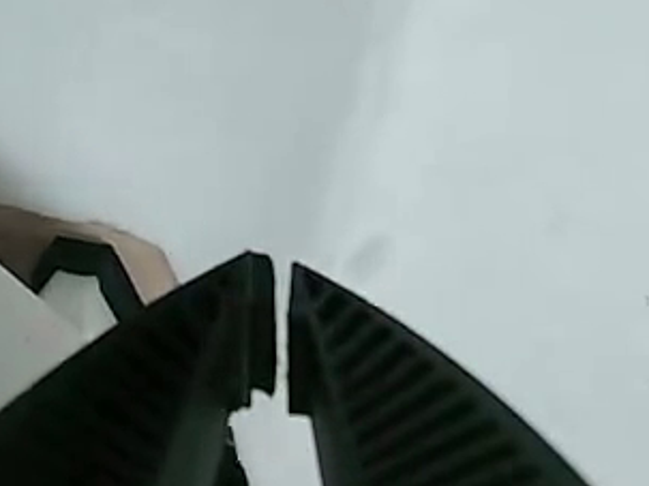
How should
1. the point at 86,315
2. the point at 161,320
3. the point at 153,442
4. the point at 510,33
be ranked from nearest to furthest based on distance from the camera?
the point at 153,442
the point at 161,320
the point at 510,33
the point at 86,315

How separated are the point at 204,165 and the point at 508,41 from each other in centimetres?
7.1

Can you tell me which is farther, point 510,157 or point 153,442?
point 510,157

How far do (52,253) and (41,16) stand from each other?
0.06 m

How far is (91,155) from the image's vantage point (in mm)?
213

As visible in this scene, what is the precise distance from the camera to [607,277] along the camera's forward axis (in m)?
0.22

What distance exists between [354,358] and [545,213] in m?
0.11

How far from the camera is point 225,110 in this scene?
205 mm

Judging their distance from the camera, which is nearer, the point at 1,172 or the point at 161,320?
the point at 161,320

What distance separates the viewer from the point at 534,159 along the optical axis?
20.7cm

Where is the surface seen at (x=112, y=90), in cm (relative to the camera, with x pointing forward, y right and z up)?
(20.4, -4.5, 3.2)

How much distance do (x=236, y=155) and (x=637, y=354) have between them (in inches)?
4.19

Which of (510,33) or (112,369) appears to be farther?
(510,33)

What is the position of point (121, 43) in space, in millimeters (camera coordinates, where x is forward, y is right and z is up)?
(198, -42, 41)

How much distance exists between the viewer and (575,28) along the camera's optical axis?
0.19m

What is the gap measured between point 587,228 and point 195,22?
9.7cm

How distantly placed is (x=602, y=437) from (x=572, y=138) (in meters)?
0.08

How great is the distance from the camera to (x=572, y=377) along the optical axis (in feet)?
0.78

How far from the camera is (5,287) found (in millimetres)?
214

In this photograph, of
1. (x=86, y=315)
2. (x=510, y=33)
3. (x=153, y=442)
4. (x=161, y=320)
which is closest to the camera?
(x=153, y=442)

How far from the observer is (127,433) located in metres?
0.10

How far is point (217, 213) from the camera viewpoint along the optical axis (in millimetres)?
218

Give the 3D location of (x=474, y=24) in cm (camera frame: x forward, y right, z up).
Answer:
(19.2, 3.0, 4.4)
